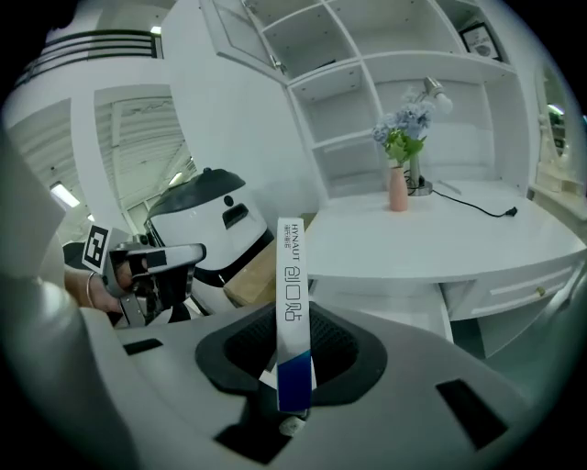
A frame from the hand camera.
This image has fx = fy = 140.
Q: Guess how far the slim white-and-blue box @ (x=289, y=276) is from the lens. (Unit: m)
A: Around 0.101 meters.
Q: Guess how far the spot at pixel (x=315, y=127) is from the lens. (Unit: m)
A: About 0.582 meters.
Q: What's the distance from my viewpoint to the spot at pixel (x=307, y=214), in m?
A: It's 0.809 meters away.
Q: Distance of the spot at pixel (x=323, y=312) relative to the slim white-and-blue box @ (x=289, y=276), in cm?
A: Looks like 3.5 centimeters.
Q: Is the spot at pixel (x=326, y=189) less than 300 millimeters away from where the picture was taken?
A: no
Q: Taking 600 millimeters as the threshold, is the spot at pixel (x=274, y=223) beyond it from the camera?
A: yes
